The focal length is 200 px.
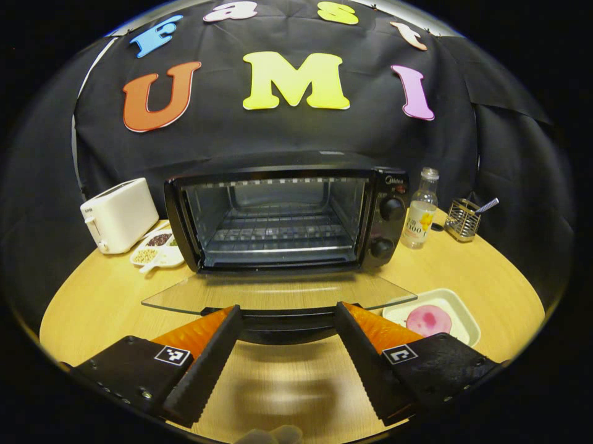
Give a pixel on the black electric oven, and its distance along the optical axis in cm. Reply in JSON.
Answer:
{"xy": [280, 216], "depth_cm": 41.2}

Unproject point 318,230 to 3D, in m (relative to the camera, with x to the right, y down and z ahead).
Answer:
(0.039, 0.018, 0.351)

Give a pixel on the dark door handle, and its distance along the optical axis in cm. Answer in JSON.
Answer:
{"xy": [285, 322], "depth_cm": 13.5}

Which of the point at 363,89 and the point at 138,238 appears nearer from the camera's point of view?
the point at 138,238

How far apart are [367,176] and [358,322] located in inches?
7.03

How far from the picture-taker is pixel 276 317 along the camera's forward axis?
135 millimetres

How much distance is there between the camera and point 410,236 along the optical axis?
13.56 inches

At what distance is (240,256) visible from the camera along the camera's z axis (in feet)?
0.932

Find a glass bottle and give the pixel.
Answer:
(420, 213)

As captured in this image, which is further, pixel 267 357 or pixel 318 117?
pixel 318 117

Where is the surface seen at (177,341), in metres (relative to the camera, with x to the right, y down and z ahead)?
(-0.065, 0.074, 0.074)

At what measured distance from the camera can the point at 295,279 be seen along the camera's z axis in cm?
28.8

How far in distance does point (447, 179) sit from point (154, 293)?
1.006 m

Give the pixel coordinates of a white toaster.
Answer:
(119, 214)

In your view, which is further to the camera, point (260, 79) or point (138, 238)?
point (260, 79)

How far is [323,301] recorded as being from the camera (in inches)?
9.59

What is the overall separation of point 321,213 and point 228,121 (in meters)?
0.400

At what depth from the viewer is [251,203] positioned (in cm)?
45.3

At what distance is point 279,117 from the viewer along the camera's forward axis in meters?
0.496

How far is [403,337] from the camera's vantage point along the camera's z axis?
0.081m

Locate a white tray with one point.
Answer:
[456,303]

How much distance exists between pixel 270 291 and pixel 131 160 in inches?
25.05

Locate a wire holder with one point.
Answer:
(462,219)
